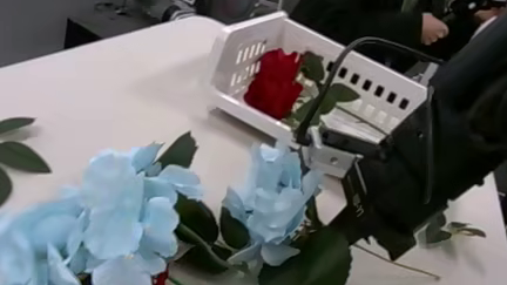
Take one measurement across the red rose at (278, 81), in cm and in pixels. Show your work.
Actual span ≈ 6.9 cm
Edge pixels: (259, 73), (300, 92)
Span in the image = √((300 − 259)² + (92 − 73)²) = 45 px
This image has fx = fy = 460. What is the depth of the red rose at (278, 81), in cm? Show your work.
Depth = focal length × actual span / span in the image = 460 × 6.9 / 45 = 70.5 cm
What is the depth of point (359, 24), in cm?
117.6
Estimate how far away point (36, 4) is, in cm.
270.2
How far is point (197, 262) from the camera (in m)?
0.43
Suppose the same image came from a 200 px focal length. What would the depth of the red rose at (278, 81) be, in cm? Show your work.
Depth = focal length × actual span / span in the image = 200 × 6.9 / 45 = 30.7 cm
